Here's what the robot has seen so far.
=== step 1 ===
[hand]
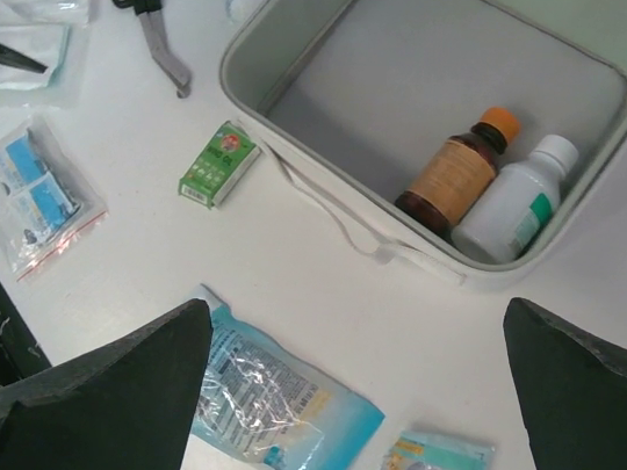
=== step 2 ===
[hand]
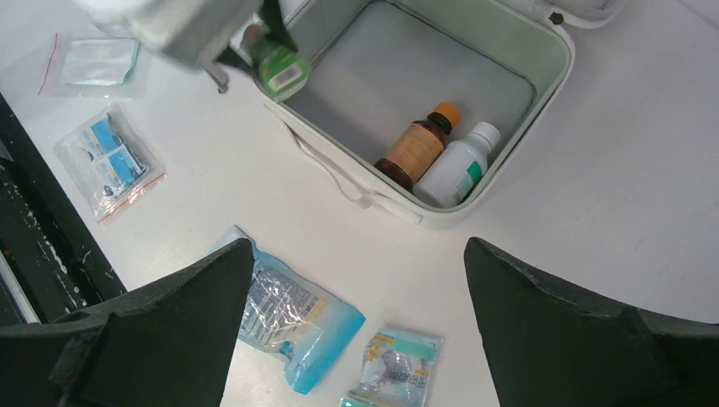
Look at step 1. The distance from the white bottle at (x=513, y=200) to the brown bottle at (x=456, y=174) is 0.041 meters.
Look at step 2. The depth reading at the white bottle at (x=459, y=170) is 0.346 meters.
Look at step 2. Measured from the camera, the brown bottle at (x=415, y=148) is 0.356 meters away.
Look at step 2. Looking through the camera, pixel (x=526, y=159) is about 0.395 meters away.
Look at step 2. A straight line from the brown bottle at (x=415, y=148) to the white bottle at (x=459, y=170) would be 0.046 meters long.
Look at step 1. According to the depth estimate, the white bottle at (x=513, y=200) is 0.316 meters from the camera.
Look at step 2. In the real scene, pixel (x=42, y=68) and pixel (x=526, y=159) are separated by 0.606 meters, point to point.
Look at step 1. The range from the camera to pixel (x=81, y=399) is 0.083 meters.
